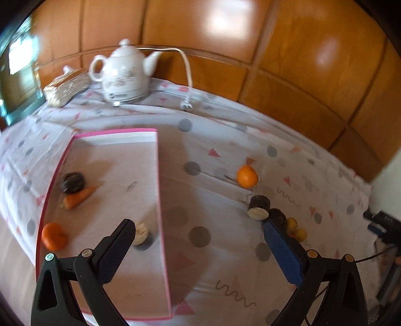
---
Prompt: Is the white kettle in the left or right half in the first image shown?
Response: left

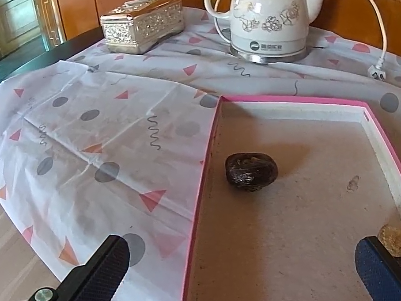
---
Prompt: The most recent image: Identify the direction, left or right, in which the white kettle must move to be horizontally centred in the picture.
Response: left

